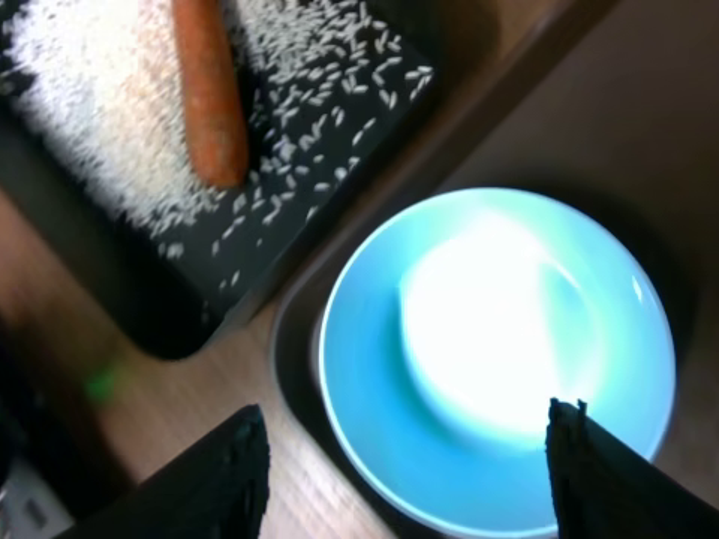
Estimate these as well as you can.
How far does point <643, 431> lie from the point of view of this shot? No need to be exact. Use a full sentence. The range from the camera to point <643, 431> is 0.15 metres.
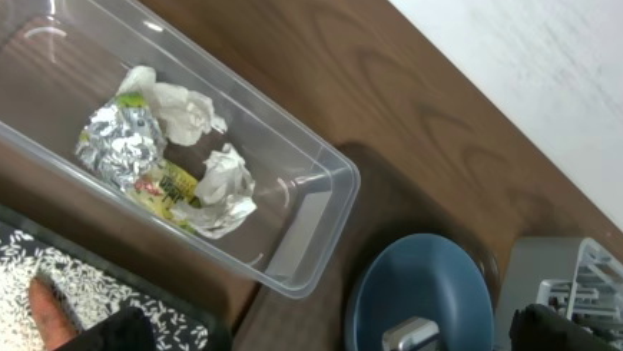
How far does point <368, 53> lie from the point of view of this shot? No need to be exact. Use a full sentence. The range from the camera to point <368, 53> is 0.59 metres.
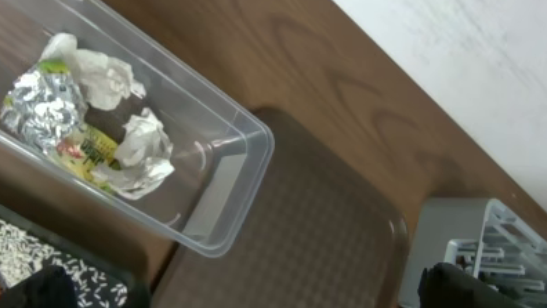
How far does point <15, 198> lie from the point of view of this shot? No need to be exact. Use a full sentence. The range from the camera to point <15, 198> is 0.38 metres.
